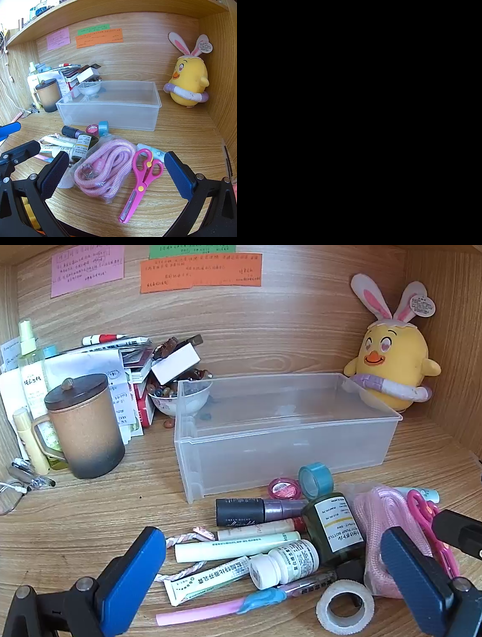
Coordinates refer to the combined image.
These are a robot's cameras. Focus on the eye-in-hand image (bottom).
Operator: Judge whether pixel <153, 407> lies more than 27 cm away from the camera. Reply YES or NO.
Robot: YES
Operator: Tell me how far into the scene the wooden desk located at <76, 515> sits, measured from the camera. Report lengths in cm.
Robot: 25
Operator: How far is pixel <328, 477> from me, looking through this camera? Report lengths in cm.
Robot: 25
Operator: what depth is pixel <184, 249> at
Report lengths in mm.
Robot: 342
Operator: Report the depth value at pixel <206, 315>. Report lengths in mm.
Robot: 416
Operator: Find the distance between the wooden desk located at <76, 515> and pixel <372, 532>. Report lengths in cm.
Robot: 31
